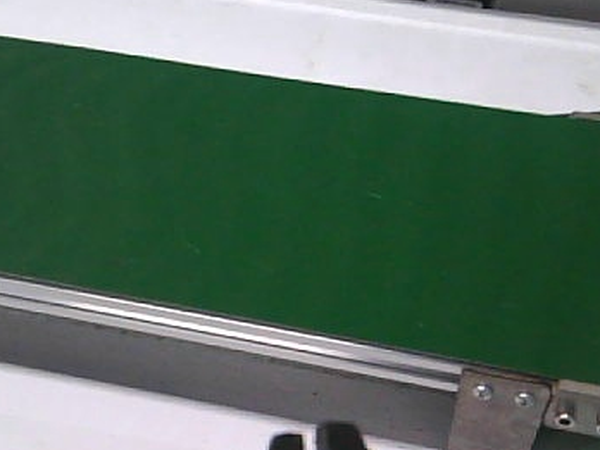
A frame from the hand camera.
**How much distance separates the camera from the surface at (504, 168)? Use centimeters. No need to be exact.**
38 cm

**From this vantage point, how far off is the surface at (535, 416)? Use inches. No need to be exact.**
13 in

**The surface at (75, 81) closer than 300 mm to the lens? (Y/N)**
N

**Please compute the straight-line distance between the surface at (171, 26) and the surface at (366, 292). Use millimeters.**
300 mm

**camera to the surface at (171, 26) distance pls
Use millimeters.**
567 mm

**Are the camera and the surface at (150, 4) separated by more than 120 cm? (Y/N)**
N

